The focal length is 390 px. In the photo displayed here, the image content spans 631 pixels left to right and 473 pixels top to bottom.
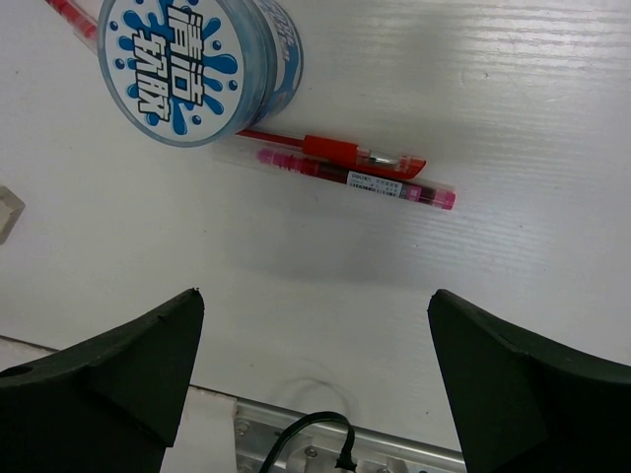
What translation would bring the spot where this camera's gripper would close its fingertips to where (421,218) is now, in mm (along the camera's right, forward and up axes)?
(59, 71, 35)

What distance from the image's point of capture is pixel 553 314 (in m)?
0.23

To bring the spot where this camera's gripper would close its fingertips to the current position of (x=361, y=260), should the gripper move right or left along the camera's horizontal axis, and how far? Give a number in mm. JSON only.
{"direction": "right", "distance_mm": 27}

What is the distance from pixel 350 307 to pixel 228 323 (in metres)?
0.10

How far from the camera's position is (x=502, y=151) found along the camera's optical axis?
19.4 cm

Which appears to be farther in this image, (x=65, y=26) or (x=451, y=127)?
(x=65, y=26)

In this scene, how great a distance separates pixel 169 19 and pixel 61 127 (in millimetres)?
162

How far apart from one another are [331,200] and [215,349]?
0.534 ft

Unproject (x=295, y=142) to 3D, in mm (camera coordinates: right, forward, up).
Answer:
(-15, 214, 55)

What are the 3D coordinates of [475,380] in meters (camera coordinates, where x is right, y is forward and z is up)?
(0.042, 0.106, -0.038)

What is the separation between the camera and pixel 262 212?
243 mm

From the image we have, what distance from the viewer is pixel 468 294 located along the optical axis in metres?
0.23

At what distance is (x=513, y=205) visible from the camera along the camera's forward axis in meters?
0.20

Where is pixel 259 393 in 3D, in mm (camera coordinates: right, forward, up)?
(-52, 319, -125)

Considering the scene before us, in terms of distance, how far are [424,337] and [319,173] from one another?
0.13m

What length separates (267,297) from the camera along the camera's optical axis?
0.890ft

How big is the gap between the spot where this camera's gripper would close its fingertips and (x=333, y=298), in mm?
111

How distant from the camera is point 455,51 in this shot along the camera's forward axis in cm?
18.0

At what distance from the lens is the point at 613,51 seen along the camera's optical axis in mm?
166

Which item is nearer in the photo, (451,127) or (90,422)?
(90,422)

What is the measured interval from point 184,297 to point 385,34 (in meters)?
0.15

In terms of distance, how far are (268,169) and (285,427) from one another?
21.3 cm

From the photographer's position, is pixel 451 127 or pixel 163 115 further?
pixel 451 127

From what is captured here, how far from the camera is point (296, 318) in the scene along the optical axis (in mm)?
274

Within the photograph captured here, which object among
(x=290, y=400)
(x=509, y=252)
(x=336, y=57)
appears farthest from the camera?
(x=290, y=400)

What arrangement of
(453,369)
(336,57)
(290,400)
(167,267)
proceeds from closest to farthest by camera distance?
(453,369)
(336,57)
(167,267)
(290,400)

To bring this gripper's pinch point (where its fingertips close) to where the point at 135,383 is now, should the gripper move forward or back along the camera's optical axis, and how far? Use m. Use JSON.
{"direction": "back", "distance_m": 0.057}
